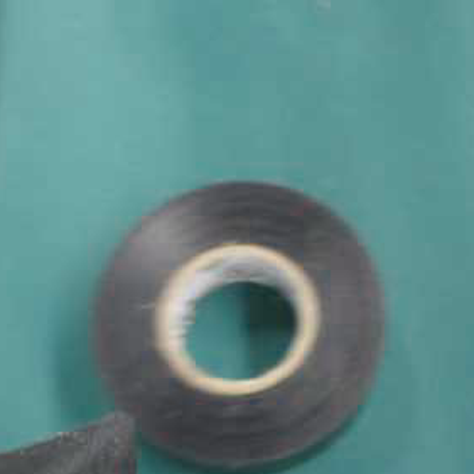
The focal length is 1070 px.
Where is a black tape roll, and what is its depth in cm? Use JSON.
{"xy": [223, 235], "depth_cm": 25.8}
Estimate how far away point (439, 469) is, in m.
0.26
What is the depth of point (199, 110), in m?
0.29
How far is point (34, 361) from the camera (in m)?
0.27
